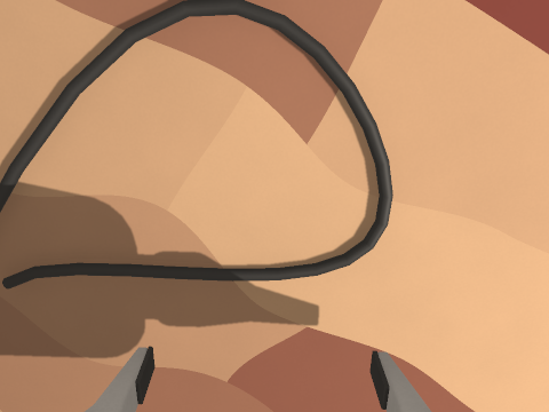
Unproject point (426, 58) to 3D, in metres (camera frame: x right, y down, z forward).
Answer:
(0.041, -0.040, 0.120)

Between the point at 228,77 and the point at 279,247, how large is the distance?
56 mm

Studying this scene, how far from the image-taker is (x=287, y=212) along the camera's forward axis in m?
0.136

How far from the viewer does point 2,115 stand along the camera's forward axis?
4.90 inches

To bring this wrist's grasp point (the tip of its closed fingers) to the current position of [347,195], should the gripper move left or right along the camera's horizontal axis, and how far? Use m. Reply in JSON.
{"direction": "right", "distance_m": 0.026}

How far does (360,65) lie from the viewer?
121 millimetres

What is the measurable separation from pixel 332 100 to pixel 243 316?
0.258 ft

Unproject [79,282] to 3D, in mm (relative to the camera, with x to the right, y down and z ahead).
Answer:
(-67, 26, 145)

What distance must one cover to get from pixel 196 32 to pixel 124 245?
7.1cm

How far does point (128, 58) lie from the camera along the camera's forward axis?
0.391 feet

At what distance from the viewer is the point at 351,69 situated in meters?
0.121

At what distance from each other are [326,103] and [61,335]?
123mm

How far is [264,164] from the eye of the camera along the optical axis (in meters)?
0.130

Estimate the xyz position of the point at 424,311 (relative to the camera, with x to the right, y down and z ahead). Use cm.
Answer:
(5.1, 3.6, 14.9)

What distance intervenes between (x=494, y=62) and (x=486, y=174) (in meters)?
0.032

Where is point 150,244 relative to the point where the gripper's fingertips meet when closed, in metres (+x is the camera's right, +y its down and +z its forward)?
(-0.037, -0.035, 0.007)

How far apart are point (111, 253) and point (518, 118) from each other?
0.430 ft

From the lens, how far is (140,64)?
12.0cm

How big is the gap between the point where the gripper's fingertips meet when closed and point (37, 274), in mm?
79

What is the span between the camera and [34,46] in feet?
0.386

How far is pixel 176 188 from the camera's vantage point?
133mm
